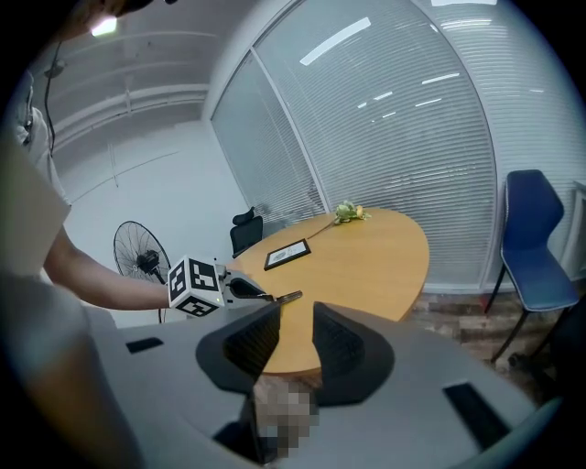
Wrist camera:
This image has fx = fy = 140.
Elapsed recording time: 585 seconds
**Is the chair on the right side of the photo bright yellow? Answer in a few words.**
No, it's blue.

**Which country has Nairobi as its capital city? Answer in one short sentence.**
Nairobi is the capital of Kenya.

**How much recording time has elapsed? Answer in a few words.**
585 seconds

**The spot at [169, 222] vs the spot seen at [287, 297]: is the first one farther from the camera?**
Yes

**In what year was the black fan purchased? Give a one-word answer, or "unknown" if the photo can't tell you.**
Unknown

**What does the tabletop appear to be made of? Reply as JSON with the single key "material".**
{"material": "wood"}

